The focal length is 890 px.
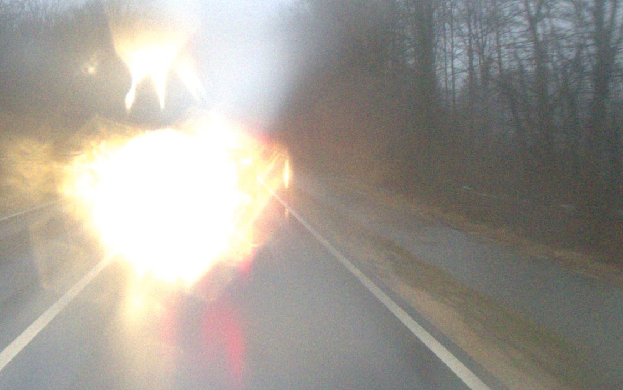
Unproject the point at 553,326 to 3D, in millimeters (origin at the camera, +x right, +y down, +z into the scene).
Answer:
(2206, 1137, 8450)

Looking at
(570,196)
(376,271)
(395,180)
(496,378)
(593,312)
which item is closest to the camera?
(496,378)

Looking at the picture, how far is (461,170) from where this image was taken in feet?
161

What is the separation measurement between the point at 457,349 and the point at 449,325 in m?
1.29

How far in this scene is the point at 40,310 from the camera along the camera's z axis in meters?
7.75

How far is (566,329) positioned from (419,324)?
1277mm

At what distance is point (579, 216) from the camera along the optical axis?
24900 mm

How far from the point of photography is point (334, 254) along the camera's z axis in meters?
13.9

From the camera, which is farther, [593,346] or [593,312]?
[593,312]

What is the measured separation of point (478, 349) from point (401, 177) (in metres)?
35.2

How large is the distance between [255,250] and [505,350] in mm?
17800

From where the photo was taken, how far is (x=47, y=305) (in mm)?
7965

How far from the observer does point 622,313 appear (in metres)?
9.76

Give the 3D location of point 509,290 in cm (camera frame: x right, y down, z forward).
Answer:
(222, 101, 1034)

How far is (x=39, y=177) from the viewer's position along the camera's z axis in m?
48.9

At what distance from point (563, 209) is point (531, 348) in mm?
19158

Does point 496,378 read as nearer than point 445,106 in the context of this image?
Yes

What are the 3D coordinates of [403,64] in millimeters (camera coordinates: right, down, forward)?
(3889, -5295, 38251)

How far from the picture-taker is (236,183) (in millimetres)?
24892

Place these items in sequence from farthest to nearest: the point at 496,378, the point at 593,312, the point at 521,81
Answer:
1. the point at 521,81
2. the point at 593,312
3. the point at 496,378

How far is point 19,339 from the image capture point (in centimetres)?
705

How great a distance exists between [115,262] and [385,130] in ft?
143

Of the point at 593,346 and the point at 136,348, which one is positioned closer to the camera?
the point at 136,348
